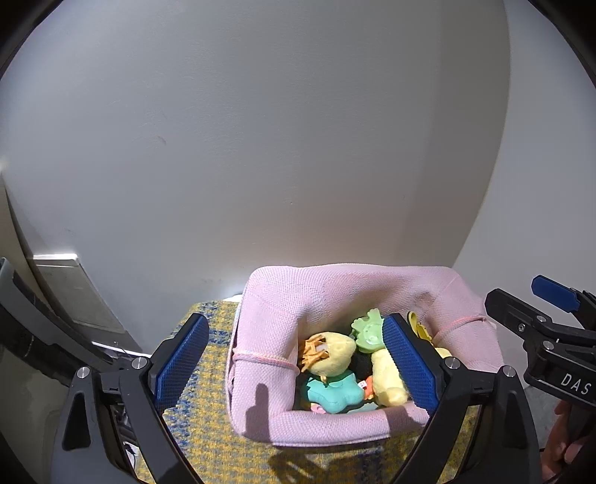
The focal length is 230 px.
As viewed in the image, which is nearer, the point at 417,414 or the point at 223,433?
the point at 417,414

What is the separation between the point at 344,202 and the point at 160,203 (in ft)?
0.928

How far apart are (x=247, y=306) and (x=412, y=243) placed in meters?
0.361

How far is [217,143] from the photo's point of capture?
0.261m

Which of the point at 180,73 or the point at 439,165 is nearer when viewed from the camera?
the point at 180,73

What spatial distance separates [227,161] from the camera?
11.00 inches

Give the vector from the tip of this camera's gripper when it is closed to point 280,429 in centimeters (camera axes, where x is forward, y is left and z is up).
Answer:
(0.4, 1.3, -10.3)

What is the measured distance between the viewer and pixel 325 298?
267 mm

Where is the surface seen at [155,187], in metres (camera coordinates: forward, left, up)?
(0.275, 0.205, 0.089)

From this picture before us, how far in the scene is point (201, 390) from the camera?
26.7 centimetres

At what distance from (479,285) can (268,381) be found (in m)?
0.419

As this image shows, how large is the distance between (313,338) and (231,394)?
0.373 ft

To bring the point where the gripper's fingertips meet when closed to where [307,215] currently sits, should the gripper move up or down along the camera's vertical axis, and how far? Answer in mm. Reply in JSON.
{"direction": "up", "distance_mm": 88}

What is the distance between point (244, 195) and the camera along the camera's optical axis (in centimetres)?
31.5

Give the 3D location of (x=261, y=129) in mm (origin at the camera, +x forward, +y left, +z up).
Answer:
(263, 46, 154)

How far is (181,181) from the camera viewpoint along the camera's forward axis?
28.0 cm

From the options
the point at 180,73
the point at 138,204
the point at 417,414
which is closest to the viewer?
the point at 417,414

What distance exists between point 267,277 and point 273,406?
0.481 feet

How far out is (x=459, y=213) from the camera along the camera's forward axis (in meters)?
0.390

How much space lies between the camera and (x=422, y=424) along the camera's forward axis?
0.131 metres

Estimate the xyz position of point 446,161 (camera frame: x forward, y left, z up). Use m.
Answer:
(0.325, -0.268, 0.157)

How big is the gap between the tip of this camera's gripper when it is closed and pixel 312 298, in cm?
13.4

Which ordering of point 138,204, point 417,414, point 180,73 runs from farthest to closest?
point 138,204 → point 180,73 → point 417,414

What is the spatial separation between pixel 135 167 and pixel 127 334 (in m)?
0.473

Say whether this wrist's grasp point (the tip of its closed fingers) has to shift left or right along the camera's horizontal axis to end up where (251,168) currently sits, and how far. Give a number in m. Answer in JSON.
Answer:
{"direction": "left", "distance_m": 0.062}

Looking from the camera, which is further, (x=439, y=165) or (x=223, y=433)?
(x=439, y=165)

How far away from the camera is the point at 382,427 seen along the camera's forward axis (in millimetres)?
133
